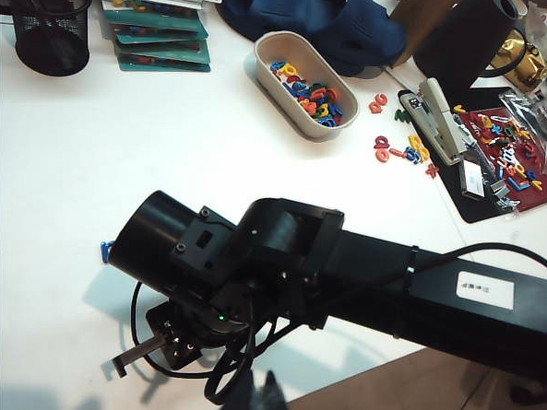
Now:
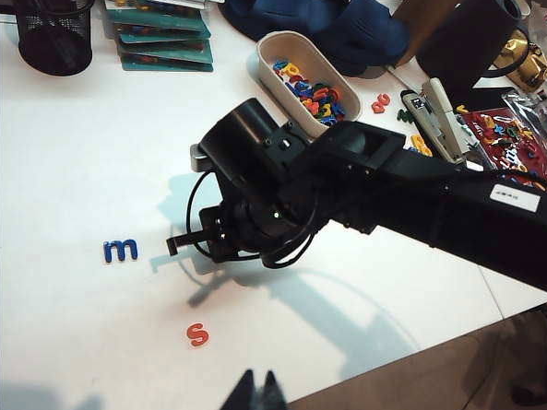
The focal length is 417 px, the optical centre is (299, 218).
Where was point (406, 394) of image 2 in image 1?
[404, 394]
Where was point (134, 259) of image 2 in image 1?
hidden
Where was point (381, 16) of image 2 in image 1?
[378, 16]
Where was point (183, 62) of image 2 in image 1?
[180, 62]
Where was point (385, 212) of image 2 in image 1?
moved
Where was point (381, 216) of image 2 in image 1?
moved
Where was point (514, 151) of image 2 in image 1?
[511, 151]
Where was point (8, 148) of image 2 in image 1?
[5, 149]
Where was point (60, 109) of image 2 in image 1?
[57, 109]
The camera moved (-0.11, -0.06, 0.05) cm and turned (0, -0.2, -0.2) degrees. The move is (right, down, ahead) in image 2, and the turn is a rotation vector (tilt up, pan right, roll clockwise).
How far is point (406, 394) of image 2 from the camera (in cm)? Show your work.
Match in image 1: (404, 394)
Lens distortion: small
Without the rotation = (404, 394) rotated by (0, 0.2, 0.2) degrees = (405, 395)
Parallax in x = 405 - 406 = -1 px, too small to triangulate
Estimated depth ~ 132.8 cm
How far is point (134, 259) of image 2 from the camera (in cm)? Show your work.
Match in image 1: hidden, so can't triangulate
Estimated depth ~ 47.3 cm
